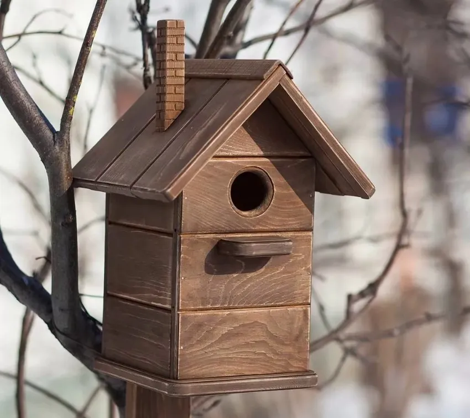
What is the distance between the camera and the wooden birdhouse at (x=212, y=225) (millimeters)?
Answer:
Approximately 1052 millimeters.
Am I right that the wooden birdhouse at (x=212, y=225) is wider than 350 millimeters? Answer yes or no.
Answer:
No.
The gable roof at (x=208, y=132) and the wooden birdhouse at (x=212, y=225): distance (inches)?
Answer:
Approximately 3.4 inches.
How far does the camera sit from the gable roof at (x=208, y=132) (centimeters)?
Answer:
Approximately 102.5 centimeters.
